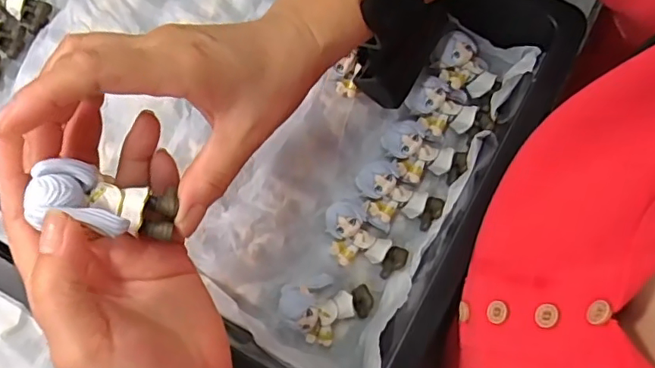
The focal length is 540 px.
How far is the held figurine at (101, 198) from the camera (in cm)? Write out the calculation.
Edge pixels: (24, 192), (178, 204)
Real size ≈ 6.7 cm
Apparent size = √((178 - 24)² + (204 - 192)²) = 154 px
Depth = focal length × real size / apparent size = 540 × 6.7 / 154 = 23.5 cm
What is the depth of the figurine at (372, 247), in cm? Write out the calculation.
Edge pixels: (327, 208), (390, 275)
Real size ≈ 6.4 cm
Apparent size = √((390 - 327)² + (275 - 208)²) = 92 px
Depth = focal length × real size / apparent size = 540 × 6.4 / 92 = 37.6 cm
